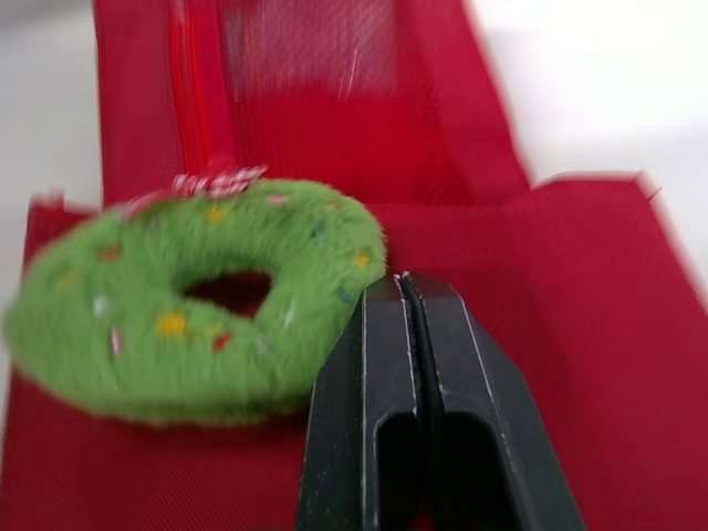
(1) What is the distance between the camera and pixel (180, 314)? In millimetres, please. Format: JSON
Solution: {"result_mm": 85}
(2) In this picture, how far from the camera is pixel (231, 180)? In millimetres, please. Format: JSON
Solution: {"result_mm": 105}
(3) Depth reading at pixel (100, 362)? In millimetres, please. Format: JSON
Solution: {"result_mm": 78}
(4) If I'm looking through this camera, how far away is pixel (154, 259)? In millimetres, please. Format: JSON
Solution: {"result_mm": 93}
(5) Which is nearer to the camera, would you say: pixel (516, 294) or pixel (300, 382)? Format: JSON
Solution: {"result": "pixel (300, 382)"}
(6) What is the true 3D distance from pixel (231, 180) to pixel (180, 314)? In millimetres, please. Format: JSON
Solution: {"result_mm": 37}
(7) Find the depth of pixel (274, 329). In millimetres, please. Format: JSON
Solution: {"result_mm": 83}
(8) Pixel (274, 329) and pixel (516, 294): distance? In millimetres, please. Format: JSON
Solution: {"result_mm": 56}
